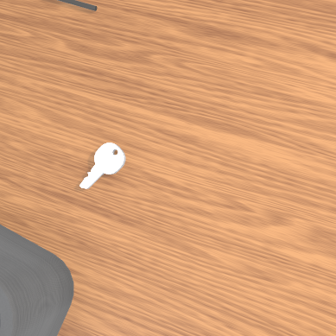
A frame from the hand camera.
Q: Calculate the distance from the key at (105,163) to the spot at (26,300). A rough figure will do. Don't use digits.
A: Ten centimetres
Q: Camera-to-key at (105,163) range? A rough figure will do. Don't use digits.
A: Twenty-seven centimetres
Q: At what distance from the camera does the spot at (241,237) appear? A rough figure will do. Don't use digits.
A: Twenty-five centimetres
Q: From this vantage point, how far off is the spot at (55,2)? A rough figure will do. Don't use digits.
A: Twenty-nine centimetres
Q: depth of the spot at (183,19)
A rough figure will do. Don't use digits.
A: Twenty-seven centimetres
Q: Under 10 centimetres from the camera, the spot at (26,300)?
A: Nope
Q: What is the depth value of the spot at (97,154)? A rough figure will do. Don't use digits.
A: Twenty-seven centimetres
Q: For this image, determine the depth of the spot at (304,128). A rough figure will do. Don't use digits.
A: Twenty-five centimetres
